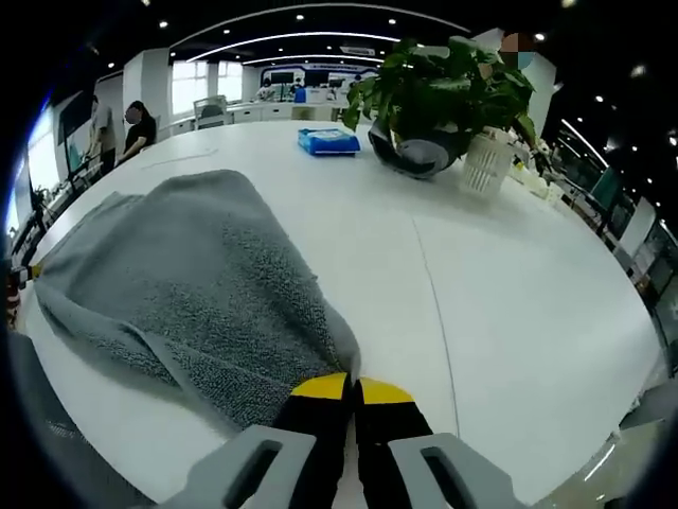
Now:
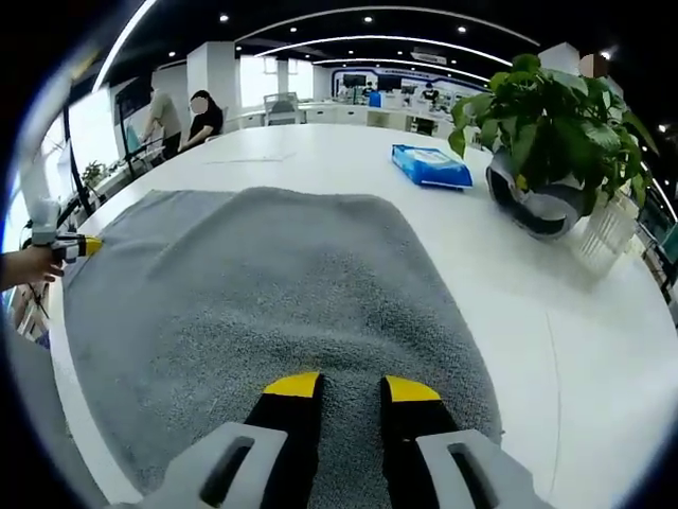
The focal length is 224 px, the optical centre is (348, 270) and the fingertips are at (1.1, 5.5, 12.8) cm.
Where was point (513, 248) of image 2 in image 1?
[396, 191]
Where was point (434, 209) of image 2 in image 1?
[327, 173]
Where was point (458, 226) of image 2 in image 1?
[346, 182]
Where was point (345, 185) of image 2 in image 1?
[254, 167]
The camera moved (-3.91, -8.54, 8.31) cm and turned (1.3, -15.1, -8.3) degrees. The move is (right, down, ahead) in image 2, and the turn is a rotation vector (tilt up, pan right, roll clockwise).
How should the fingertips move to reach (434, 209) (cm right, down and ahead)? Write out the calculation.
In image 1: (327, 173)
Lens distortion: too large to triangulate
Depth by eye ≈ 27.6 cm
Right of the camera ≈ 11.6 cm
Down from the camera ≈ -8.2 cm
Offset = (right, down, depth) − fingertips = (11.6, -8.2, 27.6) − (1.1, 5.5, 12.8) = (10.5, -13.7, 14.8) cm
Would the fingertips close on that exact spot? no
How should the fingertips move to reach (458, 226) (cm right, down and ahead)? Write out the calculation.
In image 1: (346, 182)
Lens distortion: too large to triangulate
Depth by eye ≈ 24.8 cm
Right of the camera ≈ 13.5 cm
Down from the camera ≈ -5.5 cm
Offset = (right, down, depth) − fingertips = (13.5, -5.5, 24.8) − (1.1, 5.5, 12.8) = (12.4, -11.0, 12.0) cm
Would the fingertips close on that exact spot? no
